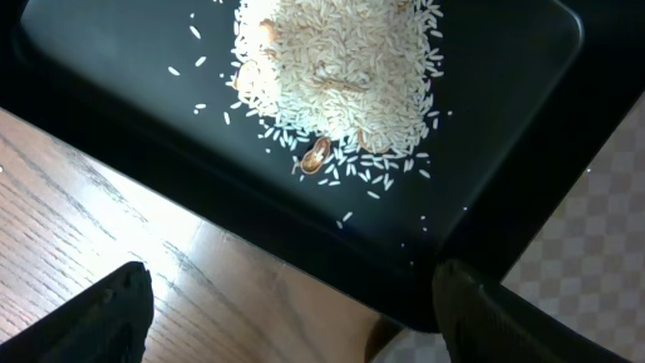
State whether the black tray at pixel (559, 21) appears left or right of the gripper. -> right
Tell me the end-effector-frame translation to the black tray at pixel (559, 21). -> 139 millimetres right, 34 millimetres up, 143 millimetres forward.
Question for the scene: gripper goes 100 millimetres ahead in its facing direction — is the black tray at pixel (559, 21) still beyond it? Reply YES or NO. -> YES.
